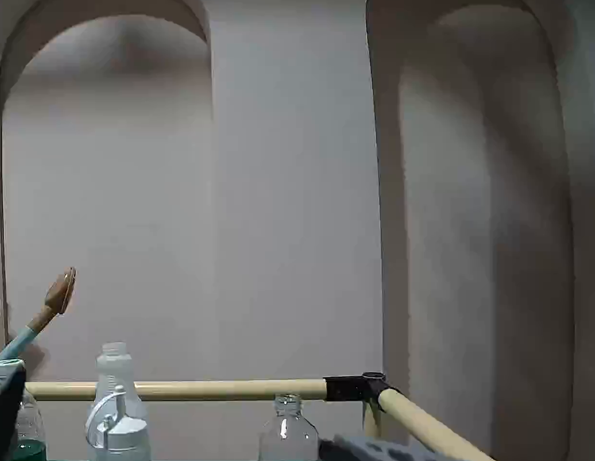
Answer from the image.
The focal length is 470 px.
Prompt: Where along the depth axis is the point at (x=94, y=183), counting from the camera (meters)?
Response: 1.60

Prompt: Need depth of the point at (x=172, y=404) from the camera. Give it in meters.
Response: 1.52

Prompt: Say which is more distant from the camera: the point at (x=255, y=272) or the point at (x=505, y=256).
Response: point at (x=505, y=256)

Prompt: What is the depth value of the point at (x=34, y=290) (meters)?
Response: 1.52

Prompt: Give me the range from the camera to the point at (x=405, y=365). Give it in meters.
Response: 1.70

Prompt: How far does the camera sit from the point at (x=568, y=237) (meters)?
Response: 1.84

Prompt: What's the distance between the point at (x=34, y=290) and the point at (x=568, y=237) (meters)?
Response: 1.96

